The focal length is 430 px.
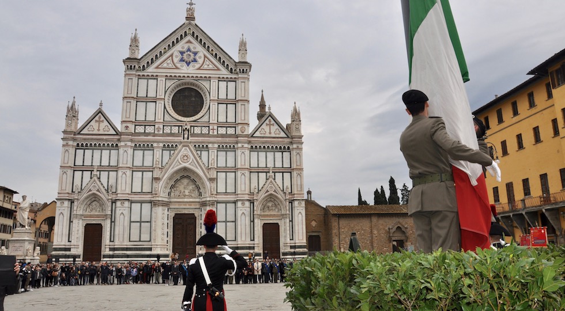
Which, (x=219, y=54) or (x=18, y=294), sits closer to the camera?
(x=18, y=294)

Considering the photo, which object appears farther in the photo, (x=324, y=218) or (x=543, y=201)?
(x=324, y=218)

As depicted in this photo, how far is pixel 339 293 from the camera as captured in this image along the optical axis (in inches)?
160

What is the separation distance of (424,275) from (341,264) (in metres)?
1.27

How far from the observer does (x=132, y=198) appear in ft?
108

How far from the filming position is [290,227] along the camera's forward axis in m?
34.0

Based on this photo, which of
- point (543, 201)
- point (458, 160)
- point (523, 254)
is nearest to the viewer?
point (523, 254)

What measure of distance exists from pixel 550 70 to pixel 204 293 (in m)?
28.5

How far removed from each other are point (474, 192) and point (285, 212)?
2976cm

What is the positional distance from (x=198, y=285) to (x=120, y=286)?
2256 cm

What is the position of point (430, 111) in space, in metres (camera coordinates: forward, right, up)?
(5.17, 1.78, 0.53)

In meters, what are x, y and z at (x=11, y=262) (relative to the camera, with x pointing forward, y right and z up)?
(6.28, -3.95, -1.56)

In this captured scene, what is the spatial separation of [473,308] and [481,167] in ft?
7.72

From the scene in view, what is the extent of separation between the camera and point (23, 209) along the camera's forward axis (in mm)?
27500

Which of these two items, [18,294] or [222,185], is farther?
[222,185]

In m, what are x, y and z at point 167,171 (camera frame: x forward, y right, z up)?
(33.44, -8.94, -1.23)

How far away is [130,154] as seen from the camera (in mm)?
33562

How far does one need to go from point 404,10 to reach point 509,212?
92.6 ft

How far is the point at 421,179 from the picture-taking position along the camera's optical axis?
480 cm

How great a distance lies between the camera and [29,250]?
89.0 ft

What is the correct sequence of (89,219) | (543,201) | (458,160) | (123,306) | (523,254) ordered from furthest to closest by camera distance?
(89,219) → (543,201) → (123,306) → (458,160) → (523,254)

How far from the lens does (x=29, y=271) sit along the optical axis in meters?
22.7

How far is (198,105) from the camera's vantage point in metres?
35.4
